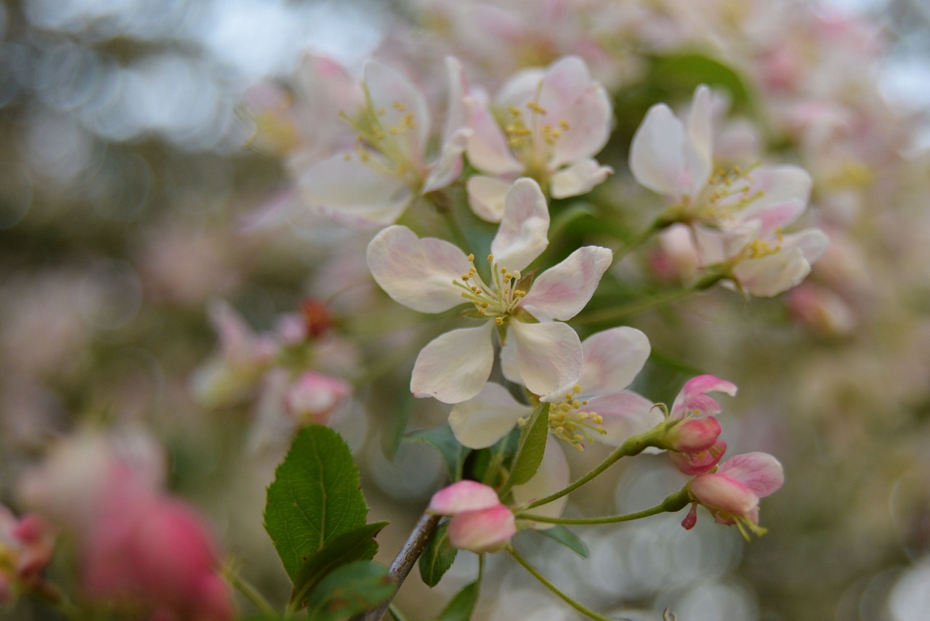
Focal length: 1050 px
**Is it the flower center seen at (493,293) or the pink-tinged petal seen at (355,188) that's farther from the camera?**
The pink-tinged petal.

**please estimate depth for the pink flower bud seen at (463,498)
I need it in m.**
0.154 m.

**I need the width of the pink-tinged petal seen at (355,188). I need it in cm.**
1.3 cm.

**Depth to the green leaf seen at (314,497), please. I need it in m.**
0.166 m.

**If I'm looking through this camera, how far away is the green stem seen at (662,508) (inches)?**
6.5 in.

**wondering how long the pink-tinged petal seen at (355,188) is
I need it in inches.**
0.9 in.

